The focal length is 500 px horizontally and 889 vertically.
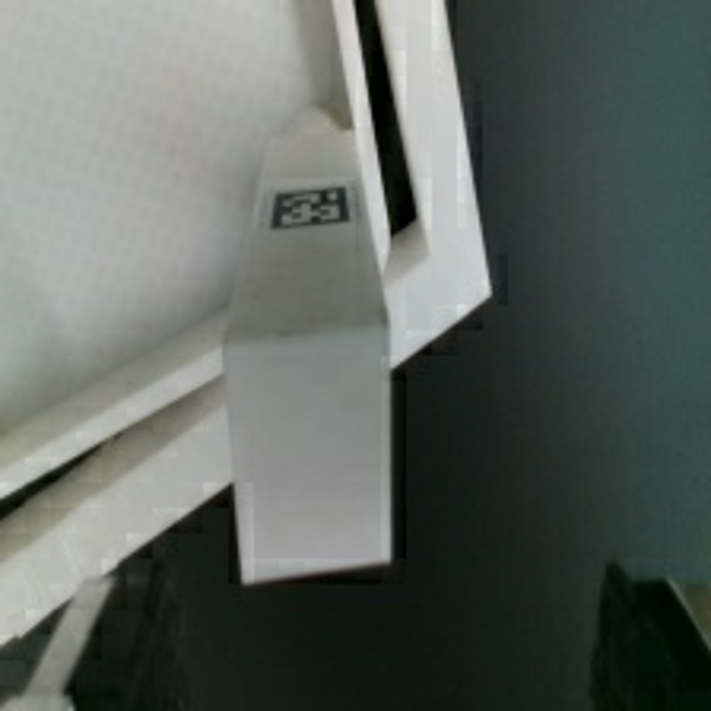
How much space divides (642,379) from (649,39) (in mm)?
93

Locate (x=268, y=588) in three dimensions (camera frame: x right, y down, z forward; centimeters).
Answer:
(-4.8, 7.0, 26.3)

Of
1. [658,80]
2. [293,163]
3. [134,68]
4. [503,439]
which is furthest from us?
[503,439]

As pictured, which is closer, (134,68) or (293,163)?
(293,163)

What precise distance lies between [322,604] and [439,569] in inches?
2.52

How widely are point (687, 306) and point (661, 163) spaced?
0.151 ft

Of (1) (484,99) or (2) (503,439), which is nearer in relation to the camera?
(1) (484,99)

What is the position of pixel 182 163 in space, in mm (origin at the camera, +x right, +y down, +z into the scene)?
(-73, -43, 207)

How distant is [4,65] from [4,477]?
92 mm

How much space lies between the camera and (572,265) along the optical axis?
9.26 inches

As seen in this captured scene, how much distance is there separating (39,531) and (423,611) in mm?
186

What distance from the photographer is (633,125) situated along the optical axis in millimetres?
222

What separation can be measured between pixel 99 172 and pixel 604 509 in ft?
0.856

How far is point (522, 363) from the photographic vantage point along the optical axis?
0.245 m

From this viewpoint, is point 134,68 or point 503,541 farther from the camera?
point 503,541

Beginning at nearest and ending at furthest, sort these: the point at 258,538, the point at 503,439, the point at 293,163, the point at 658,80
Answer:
the point at 258,538 → the point at 293,163 → the point at 658,80 → the point at 503,439

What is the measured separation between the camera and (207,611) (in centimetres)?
26.2

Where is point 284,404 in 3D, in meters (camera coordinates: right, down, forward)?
(-0.014, 0.006, 0.093)

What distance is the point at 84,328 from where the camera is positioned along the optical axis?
219mm

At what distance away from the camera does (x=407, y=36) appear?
0.179 m

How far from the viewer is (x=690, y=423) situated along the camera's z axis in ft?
0.858

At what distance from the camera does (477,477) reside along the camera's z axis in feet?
0.848

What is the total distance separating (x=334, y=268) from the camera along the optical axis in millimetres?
108
